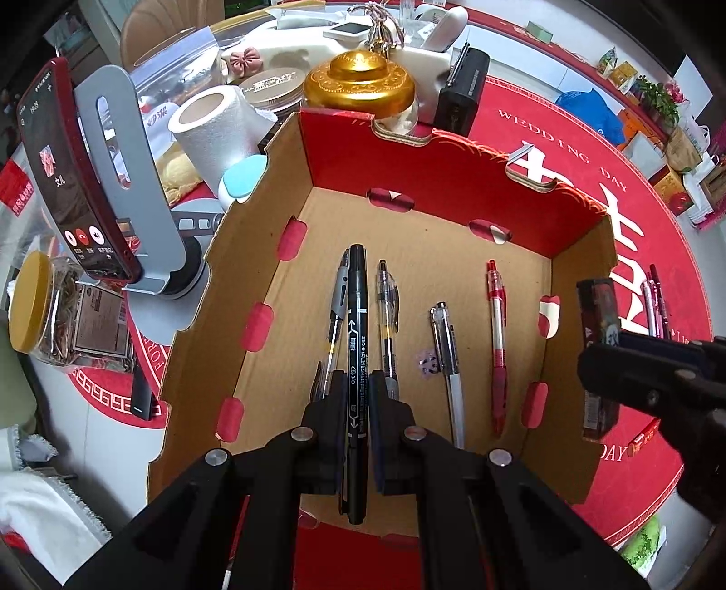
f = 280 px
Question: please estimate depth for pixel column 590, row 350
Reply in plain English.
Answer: The depth of pixel column 590, row 350 is 74 millimetres.

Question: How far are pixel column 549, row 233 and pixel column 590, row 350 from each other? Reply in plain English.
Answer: From pixel column 549, row 233 to pixel column 590, row 350 it is 153 millimetres.

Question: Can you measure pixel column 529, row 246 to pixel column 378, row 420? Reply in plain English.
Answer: The straight-line distance between pixel column 529, row 246 and pixel column 378, row 420 is 215 millimetres.

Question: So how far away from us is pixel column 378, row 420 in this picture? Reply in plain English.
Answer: The depth of pixel column 378, row 420 is 87 millimetres.

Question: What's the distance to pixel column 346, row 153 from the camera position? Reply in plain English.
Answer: The photo places pixel column 346, row 153 at a depth of 182 millimetres.

